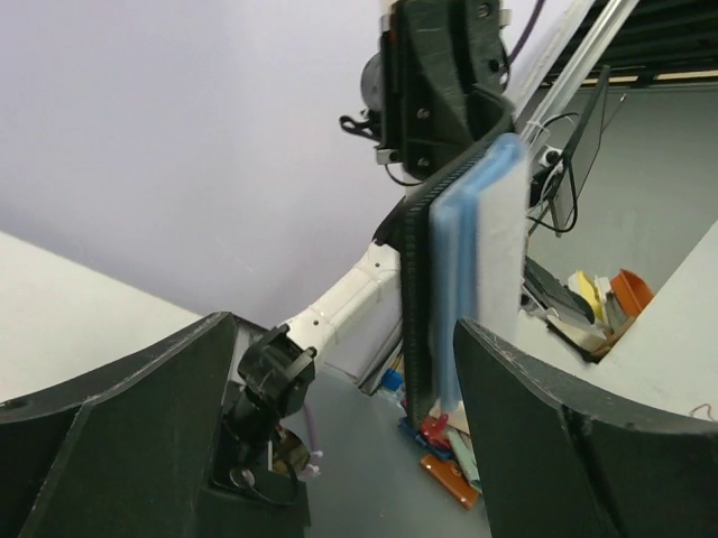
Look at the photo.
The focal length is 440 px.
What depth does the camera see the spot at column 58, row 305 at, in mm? ~593mm
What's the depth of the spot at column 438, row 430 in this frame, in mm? ~834mm
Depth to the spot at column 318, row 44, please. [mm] ~709mm
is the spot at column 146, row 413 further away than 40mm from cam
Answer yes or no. Yes
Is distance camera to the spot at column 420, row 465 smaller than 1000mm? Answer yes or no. Yes
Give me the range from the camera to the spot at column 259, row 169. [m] ~0.756m
